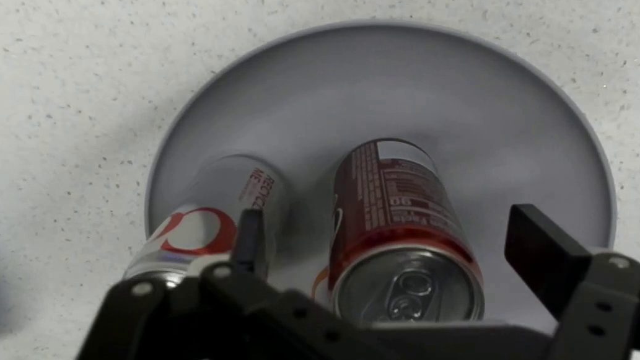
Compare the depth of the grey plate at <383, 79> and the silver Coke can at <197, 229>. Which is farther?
The grey plate
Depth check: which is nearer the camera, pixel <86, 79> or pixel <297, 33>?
Pixel <297, 33>
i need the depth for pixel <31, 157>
27.0 cm
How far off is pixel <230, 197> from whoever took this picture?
21.1 cm
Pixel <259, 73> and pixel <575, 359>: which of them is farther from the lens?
Pixel <259, 73>
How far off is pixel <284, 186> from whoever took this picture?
26.4 cm
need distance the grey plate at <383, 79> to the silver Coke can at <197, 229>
11.9 cm
